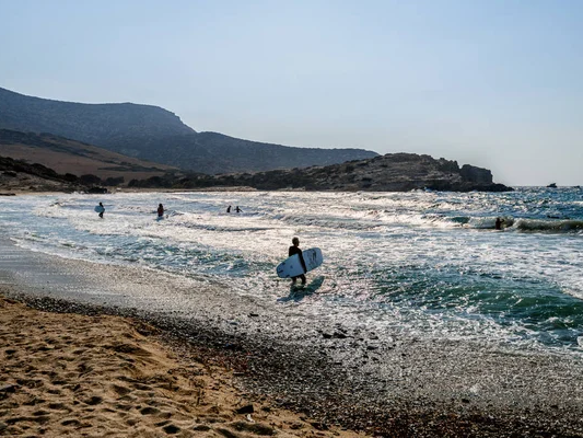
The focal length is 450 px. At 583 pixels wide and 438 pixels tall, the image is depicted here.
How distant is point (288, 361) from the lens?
25.0 ft

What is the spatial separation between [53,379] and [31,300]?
20.2 ft

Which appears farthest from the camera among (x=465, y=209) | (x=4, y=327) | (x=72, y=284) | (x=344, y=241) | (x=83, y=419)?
(x=465, y=209)

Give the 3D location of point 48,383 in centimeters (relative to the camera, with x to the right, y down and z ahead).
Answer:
(-299, 203, 561)

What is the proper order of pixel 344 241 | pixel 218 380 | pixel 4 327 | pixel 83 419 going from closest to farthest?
pixel 83 419
pixel 218 380
pixel 4 327
pixel 344 241

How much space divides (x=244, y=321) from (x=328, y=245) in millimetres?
13543

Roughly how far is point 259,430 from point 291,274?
9.98m

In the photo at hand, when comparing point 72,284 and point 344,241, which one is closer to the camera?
point 72,284

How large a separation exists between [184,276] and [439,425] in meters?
11.3

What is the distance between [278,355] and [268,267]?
9.26m

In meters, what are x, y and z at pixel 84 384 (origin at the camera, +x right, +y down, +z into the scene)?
(-2.54, 2.04, 5.60)

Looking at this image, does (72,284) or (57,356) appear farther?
(72,284)

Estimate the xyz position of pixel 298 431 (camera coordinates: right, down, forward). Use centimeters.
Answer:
(7, 237, 503)

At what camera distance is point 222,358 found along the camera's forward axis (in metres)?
7.67

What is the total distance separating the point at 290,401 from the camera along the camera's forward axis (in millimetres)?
6106

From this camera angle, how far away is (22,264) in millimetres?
16376

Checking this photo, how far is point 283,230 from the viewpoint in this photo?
32.0 metres

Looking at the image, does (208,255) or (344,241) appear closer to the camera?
(208,255)

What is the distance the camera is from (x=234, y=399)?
19.2ft

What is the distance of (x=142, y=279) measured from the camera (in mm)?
14617

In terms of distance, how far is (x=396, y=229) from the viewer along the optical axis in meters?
31.9

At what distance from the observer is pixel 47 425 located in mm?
4579

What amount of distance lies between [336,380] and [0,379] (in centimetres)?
452
